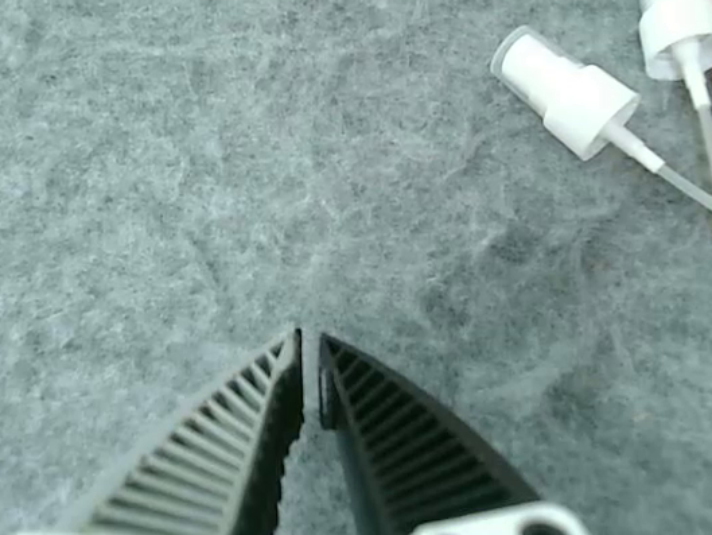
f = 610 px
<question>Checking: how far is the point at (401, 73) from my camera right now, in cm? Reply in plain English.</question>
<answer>19.9 cm from the camera.</answer>
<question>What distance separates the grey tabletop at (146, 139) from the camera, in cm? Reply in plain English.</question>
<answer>Somewhere near 19.8 cm.</answer>
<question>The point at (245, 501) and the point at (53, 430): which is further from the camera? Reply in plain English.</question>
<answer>The point at (53, 430) is deeper.</answer>
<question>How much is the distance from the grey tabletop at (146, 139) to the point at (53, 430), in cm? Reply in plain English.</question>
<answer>About 9.2 cm, straight-line.</answer>
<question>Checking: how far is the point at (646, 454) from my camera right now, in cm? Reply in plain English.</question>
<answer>It's roughly 15.3 cm from the lens.</answer>
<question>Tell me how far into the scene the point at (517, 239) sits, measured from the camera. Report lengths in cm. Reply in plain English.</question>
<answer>About 17.7 cm.</answer>
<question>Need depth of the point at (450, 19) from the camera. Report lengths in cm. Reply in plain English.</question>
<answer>Estimated at 20.4 cm.</answer>
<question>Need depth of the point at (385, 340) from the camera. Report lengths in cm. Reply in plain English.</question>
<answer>17.0 cm or so.</answer>
